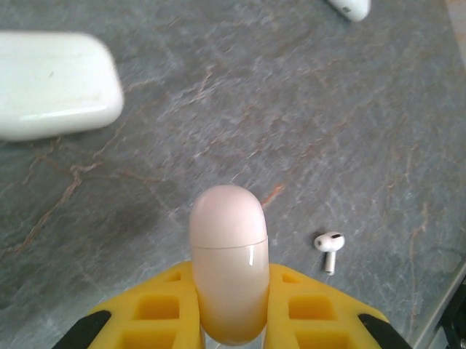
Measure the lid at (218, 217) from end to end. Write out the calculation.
Actual size: about 2.0 cm
Edges: (190, 217), (263, 217)
Apparent size = 263 - 190 = 73 px
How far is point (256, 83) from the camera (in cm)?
21.4
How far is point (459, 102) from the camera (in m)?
0.47
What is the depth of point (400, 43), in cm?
37.3
